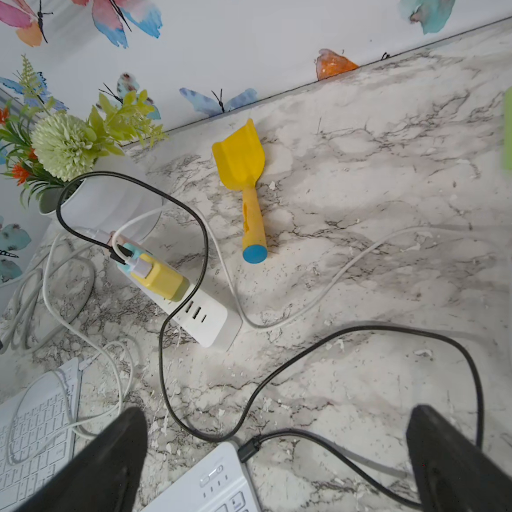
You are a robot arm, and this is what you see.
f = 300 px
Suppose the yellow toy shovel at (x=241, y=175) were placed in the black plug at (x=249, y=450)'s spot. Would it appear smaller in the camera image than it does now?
no
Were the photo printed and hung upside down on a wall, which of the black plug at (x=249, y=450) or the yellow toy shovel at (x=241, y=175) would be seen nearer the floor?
the yellow toy shovel
